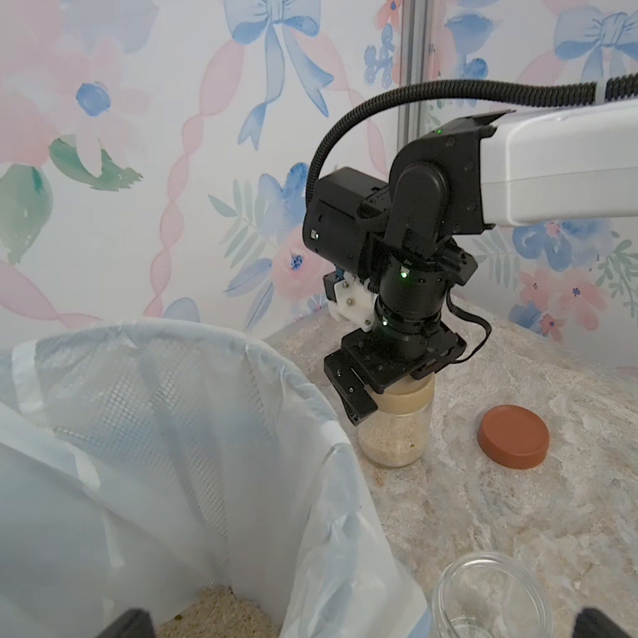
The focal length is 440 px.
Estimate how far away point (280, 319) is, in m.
0.73
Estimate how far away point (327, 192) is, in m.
0.35
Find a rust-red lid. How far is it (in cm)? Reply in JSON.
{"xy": [511, 429], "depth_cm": 52.4}
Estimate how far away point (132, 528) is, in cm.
29.2
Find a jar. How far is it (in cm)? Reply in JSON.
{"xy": [393, 435], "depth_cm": 47.9}
